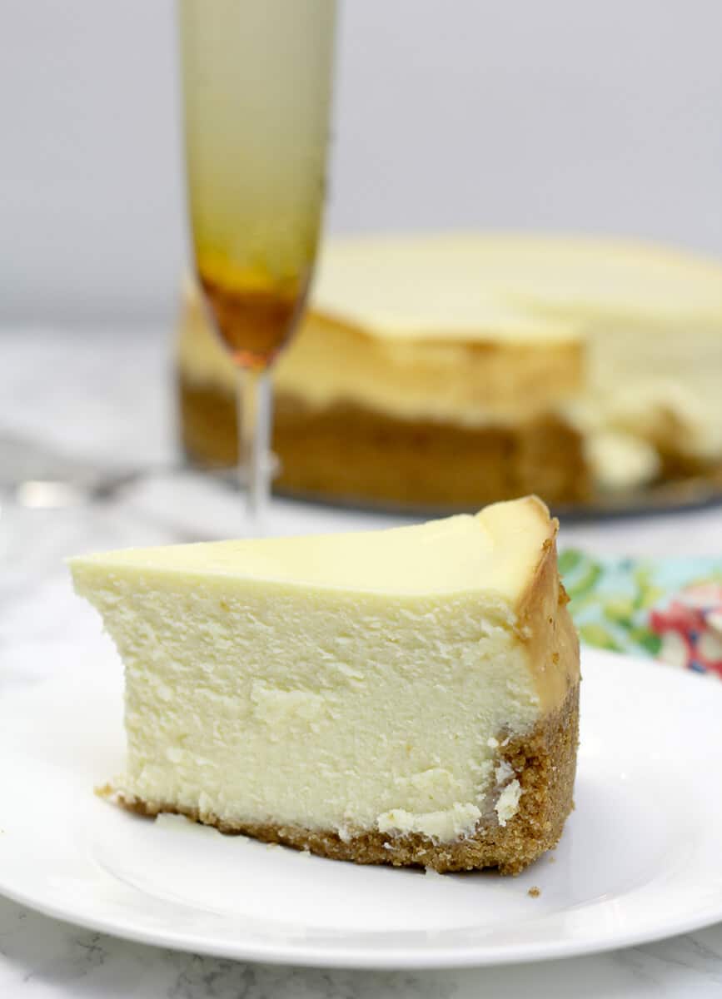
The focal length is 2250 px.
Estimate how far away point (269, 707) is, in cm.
51.1
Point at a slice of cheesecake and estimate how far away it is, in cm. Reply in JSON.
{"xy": [355, 685], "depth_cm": 50.1}
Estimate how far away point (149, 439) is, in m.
0.977
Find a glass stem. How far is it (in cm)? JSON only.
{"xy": [254, 443], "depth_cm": 74.3}
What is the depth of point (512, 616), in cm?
47.9
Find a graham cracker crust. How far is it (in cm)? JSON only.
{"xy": [466, 853], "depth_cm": 49.6}
